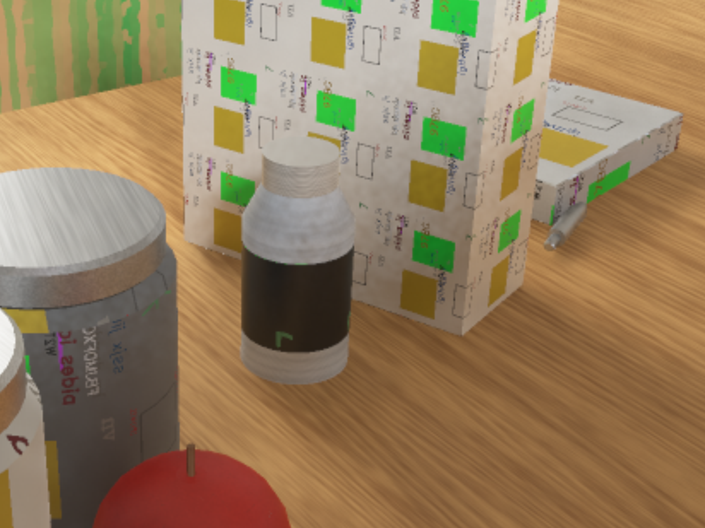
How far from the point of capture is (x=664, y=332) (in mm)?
586

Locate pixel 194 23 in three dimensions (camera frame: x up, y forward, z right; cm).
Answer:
(10.8, 58.5, -7.0)

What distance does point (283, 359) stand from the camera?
527 mm

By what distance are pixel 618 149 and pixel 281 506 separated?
37.6 centimetres

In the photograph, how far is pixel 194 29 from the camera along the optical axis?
0.59 m

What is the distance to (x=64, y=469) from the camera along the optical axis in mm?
420

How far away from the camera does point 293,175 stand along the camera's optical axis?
498mm

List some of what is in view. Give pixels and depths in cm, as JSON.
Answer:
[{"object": "plug", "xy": [565, 226], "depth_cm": 65.4}, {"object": "bottle", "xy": [296, 265], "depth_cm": 50.7}, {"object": "jar", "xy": [74, 315], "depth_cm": 39.9}]

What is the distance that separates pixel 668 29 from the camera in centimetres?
96.7

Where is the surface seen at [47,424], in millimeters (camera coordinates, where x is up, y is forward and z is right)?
(-51, 410, -97)

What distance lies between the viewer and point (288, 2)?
554mm

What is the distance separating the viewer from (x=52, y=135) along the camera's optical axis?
75.2 centimetres
